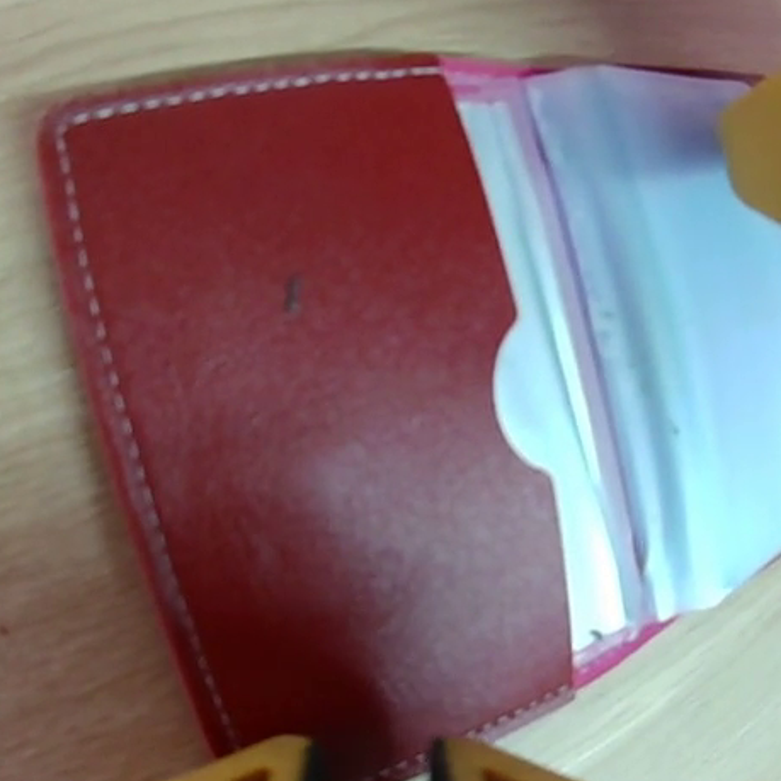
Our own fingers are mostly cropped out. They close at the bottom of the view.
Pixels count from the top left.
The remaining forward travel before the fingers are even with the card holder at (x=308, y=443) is 22 mm.
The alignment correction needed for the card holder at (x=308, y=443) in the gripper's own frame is 9 mm to the left and 39 mm up.
